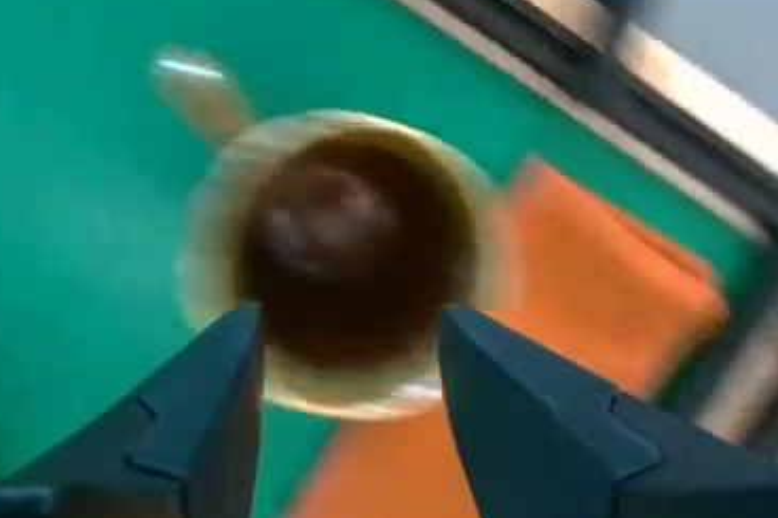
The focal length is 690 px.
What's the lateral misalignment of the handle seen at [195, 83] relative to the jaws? Left by 6.4 centimetres
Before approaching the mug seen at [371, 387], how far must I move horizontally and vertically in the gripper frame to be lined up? Right by 1.3 centimetres, down by 8.9 centimetres
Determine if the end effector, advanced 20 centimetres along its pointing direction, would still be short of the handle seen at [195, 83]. Yep
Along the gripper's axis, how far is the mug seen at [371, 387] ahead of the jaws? ~11.6 centimetres
